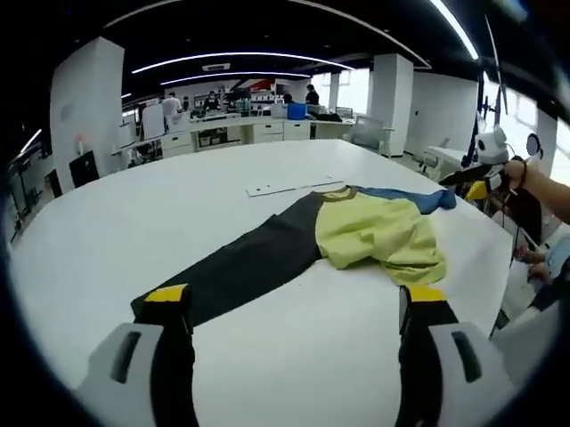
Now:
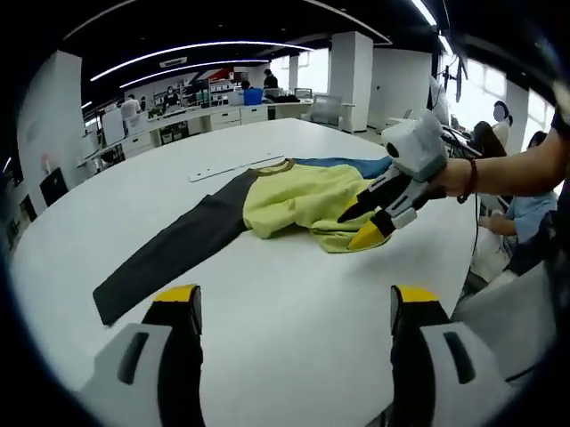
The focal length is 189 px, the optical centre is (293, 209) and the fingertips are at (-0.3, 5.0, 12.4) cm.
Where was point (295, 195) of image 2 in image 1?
[364, 226]
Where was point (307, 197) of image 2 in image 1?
[378, 230]
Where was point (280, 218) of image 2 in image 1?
[359, 251]
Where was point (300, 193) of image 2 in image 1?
[368, 225]
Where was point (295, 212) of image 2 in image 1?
[373, 246]
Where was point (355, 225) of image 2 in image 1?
[421, 262]
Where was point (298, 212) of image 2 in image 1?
[377, 247]
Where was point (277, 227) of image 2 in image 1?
[354, 259]
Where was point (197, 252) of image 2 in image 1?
[272, 276]
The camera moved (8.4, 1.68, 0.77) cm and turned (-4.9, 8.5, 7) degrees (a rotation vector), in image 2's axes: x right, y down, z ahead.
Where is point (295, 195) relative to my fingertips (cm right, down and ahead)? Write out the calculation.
In image 1: (364, 226)
Lens distortion: too large to triangulate
Estimated depth ≈ 35.5 cm
Right of the camera = (x - centre x) * depth / focal length = (295 - 293) * 35.5 / 189 = 0.4 cm
Down from the camera = (y - centre y) * depth / focal length = (195 - 209) * 35.5 / 189 = -2.6 cm
Offset = (right, down, depth) - fingertips = (0.4, -2.6, 35.5) - (-0.3, 5.0, 12.4) = (0.7, -7.6, 23.1) cm
Would closing now pinch that exact spot? no
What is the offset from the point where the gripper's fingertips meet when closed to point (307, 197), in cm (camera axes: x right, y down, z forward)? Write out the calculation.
In image 1: (378, 230)
Lens distortion: too large to triangulate
Estimated depth ≈ 29.2 cm
Right of the camera = (x - centre x) * depth / focal length = (307 - 293) * 29.2 / 189 = 2.2 cm
Down from the camera = (y - centre y) * depth / focal length = (197 - 209) * 29.2 / 189 = -1.9 cm
Offset = (right, down, depth) - fingertips = (2.2, -1.9, 29.2) - (-0.3, 5.0, 12.4) = (2.5, -6.9, 16.8) cm
Would closing now pinch that exact spot? no
